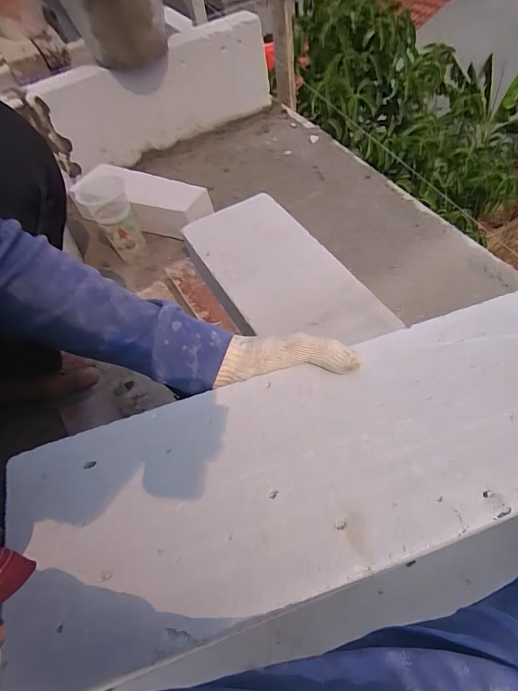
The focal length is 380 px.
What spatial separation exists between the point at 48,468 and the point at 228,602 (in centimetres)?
20.0

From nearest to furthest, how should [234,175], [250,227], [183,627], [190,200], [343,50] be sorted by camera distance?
1. [183,627]
2. [250,227]
3. [190,200]
4. [234,175]
5. [343,50]

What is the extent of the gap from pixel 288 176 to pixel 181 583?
3.193 ft

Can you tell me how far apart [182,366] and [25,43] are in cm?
207.1

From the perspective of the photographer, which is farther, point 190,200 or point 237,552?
point 190,200

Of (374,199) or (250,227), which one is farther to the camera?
(374,199)

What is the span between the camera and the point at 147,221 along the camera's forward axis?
0.928 metres

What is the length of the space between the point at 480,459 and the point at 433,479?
4.6 centimetres

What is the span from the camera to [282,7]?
113.0 centimetres

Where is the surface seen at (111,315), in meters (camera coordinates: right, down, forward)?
(-0.130, -0.021, 0.375)

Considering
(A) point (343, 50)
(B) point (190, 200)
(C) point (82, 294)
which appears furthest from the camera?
(A) point (343, 50)

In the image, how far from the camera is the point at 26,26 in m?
1.865

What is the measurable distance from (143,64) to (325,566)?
3.600 ft

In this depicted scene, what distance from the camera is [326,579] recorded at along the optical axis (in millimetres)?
245

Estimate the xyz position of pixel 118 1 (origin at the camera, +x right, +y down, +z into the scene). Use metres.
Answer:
(-0.246, -0.616, 0.868)

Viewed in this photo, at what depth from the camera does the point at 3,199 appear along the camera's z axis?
45.1 cm

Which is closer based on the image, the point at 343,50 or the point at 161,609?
the point at 161,609

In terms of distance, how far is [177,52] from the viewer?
3.368ft

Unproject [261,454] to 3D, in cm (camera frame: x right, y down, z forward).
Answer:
(0.3, 9.8, 31.9)

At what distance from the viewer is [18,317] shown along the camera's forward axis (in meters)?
0.373

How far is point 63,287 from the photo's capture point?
1.220 feet

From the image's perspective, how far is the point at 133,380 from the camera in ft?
2.312

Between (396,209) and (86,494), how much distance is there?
85.2cm
